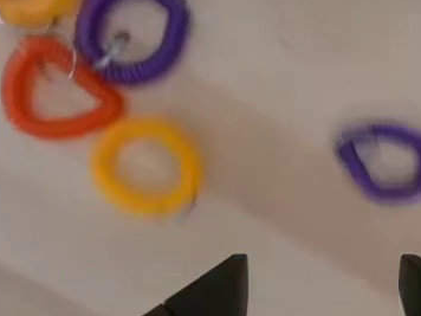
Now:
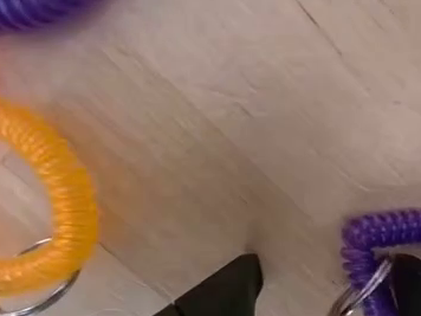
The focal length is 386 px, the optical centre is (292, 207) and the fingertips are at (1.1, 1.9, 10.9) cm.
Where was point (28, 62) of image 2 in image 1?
[150, 95]
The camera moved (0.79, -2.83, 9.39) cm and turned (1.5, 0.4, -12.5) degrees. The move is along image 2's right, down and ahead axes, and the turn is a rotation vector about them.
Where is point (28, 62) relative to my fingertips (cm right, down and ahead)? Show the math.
In image 1: (150, 95)
Lens distortion: small
With the camera's turn undone = (150, 95) rotated by (-1.5, -0.4, 12.5) degrees = (175, 77)
Disparity in x = 175 - 28 = 147 px
Pixels from centre = 175 - 292 = -117 px
Depth = (focal length * move right - pixels from centre * move ahead) / disparity = (386 * 0.79 - (-117) * 9.39) / 147 = (304.94 - (-1098.63)) / 147 = 1403.57 / 147 = 9.5 cm
Right of the camera = (x - centre x) * depth / focal length = (28 - 292) * 9.5 / 386 = -6.5 cm
Down from the camera = (y - centre y) * depth / focal length = (62 - 207) * 9.5 / 386 = -3.6 cm
From the fingertips = (right, down, depth) - fingertips = (-6.5, -3.6, 9.5) - (1.1, 1.9, 10.9) = (-7.6, -5.5, -1.4) cm
Would the fingertips close on that exact spot? no
